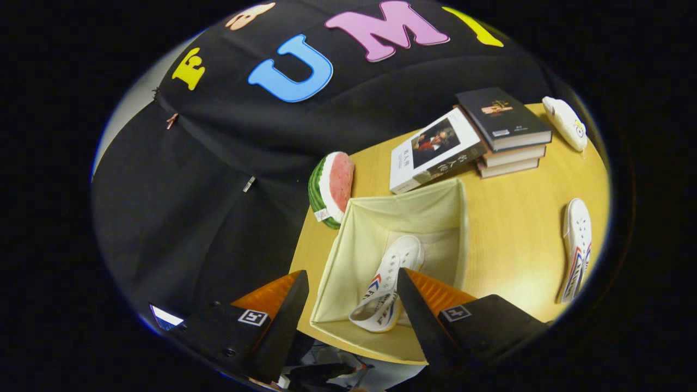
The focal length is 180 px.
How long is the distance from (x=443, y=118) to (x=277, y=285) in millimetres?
524

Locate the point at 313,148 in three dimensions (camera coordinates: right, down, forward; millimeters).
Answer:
(-189, -298, 798)

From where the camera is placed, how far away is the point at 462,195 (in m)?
0.188

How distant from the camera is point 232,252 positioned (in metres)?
0.727

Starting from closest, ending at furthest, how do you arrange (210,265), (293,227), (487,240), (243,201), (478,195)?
(487,240)
(478,195)
(210,265)
(243,201)
(293,227)

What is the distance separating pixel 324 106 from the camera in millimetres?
616

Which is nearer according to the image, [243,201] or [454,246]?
[454,246]

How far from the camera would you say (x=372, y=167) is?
0.631 metres

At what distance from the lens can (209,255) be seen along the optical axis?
62.7cm

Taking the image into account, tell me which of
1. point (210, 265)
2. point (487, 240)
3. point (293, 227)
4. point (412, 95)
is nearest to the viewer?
point (487, 240)

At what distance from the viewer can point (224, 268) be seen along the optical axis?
66.5 cm

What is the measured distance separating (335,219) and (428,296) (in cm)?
42.5

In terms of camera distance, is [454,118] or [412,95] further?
[412,95]

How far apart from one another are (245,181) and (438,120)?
990mm

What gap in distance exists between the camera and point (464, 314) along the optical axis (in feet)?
0.193

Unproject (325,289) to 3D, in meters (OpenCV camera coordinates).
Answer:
(-0.044, 0.153, 0.242)

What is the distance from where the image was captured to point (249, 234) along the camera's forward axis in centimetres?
83.3

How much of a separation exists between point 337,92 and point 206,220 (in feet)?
2.945

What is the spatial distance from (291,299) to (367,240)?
25.5cm

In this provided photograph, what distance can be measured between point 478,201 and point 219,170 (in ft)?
3.716

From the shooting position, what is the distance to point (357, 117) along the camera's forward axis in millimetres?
650

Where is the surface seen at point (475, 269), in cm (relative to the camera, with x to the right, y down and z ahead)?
(22.6, 14.2, 25.6)

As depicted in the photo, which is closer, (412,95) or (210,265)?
(412,95)
